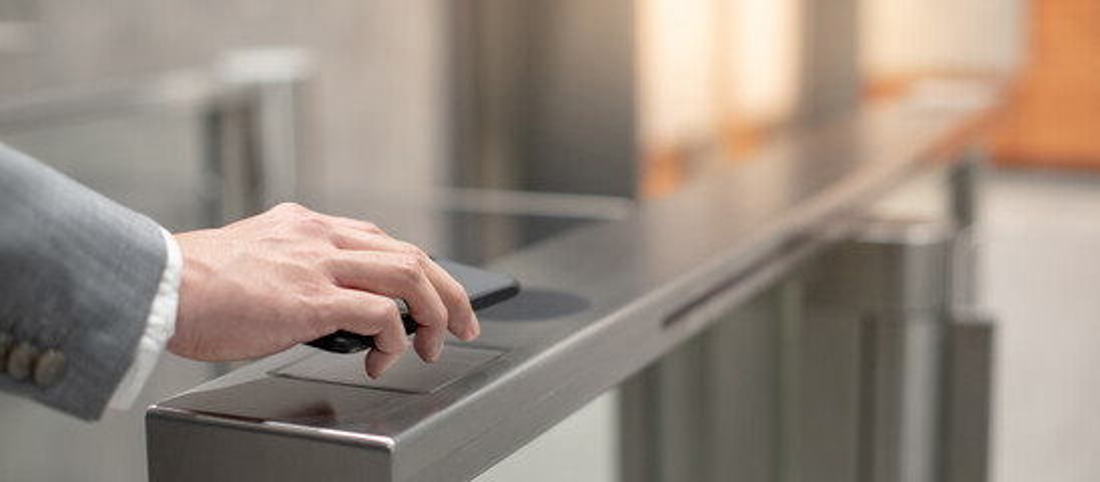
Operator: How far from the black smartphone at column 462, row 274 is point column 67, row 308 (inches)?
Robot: 12.4 inches
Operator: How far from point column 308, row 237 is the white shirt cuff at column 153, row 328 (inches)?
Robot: 5.6 inches
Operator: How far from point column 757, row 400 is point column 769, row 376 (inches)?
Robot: 1.0 inches
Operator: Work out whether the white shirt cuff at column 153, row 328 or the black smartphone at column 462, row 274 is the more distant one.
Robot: the black smartphone
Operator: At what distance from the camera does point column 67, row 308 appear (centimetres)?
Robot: 119.4 centimetres
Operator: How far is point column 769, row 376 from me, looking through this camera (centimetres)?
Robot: 196.7 centimetres
